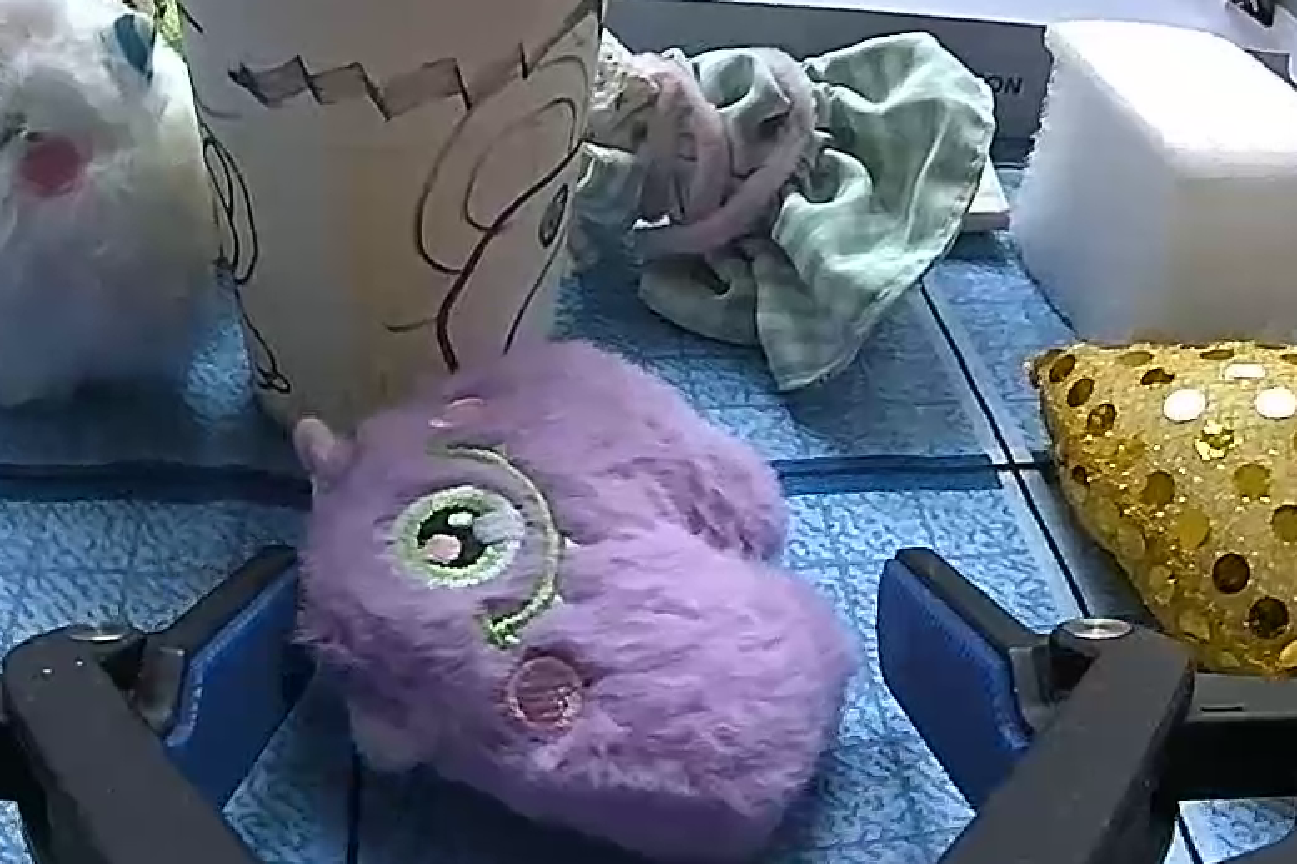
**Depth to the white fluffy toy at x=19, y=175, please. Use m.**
0.19 m

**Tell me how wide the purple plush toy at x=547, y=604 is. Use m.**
0.07 m

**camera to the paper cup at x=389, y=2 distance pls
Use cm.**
16 cm

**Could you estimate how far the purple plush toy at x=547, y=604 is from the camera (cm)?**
13 cm

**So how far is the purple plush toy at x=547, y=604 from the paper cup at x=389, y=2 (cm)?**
8 cm

